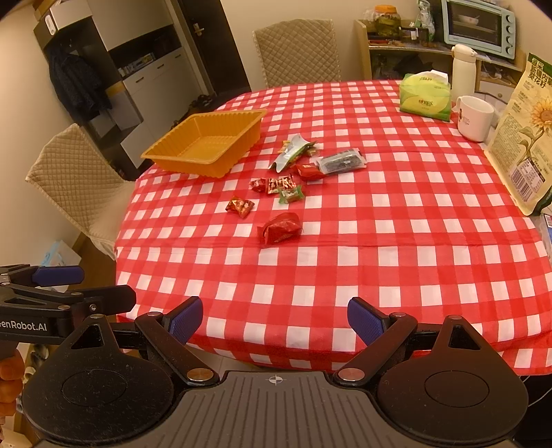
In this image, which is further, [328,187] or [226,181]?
[226,181]

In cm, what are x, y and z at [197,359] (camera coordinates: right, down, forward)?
(-2.2, 3.4, 6.4)

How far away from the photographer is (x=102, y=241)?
1072 mm

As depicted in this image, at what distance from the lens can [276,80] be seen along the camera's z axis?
1238mm

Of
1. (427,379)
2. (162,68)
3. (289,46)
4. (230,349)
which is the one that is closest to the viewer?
(427,379)

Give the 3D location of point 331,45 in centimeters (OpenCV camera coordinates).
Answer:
(28.6, -99.3, 103.5)

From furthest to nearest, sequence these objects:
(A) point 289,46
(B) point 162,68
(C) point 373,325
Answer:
(B) point 162,68, (A) point 289,46, (C) point 373,325

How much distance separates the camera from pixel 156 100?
219.7cm

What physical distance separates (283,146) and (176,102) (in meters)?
2.676

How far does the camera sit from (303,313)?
0.305 metres

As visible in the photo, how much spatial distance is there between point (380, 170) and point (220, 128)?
0.423m

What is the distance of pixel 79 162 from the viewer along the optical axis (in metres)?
1.071

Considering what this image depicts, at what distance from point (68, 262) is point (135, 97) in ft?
5.277

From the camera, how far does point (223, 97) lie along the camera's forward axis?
296.6 cm

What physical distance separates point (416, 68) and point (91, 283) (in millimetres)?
2544

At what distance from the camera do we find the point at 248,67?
138.0 centimetres

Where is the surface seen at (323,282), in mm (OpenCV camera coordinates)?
(61, 57, 322)

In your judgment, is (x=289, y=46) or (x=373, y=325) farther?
(x=289, y=46)

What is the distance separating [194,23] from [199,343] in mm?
3541

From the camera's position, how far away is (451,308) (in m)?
0.253

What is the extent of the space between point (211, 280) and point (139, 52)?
9.880 feet

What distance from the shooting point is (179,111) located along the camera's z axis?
8.468 feet

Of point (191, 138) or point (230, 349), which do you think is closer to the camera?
point (230, 349)
